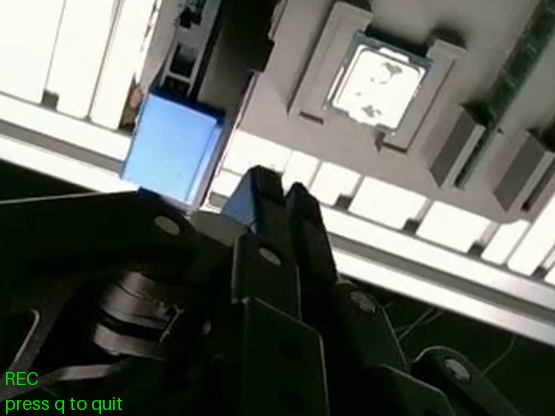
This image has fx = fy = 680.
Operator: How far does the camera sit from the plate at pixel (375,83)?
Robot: About 31.5 cm.
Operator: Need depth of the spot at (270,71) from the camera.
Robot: About 32.3 cm.
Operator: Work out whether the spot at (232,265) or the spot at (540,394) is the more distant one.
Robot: The spot at (540,394).
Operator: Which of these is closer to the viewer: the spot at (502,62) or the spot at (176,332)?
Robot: The spot at (176,332).
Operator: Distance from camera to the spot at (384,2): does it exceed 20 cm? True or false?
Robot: True.
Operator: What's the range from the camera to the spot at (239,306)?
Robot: About 10.1 cm.
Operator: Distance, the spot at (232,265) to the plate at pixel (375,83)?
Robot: About 21.4 cm.
